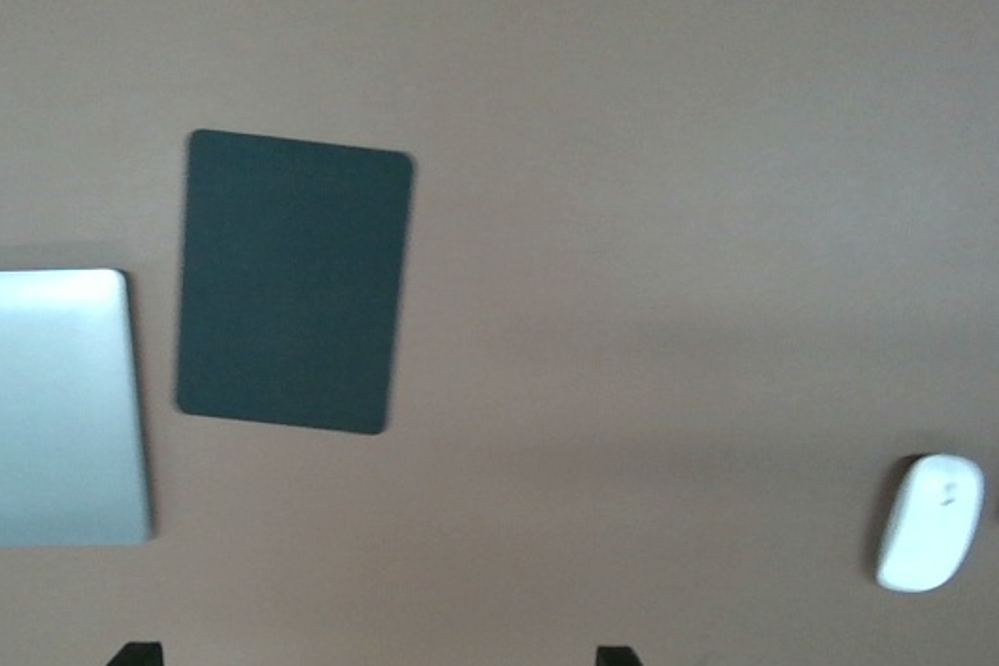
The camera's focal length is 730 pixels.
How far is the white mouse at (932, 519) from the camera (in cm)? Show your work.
True size ≈ 11.3 cm
Edge pixels: (912, 591), (951, 455)
Size in pixels = √((951 − 912)² + (591 − 455)²) = 141 px
Distance from the camera = focal length × true size / size in pixels = 730 × 11.3 / 141 = 58.5 cm
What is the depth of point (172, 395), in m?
0.556
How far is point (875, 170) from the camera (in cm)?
53.1
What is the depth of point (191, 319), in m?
0.545
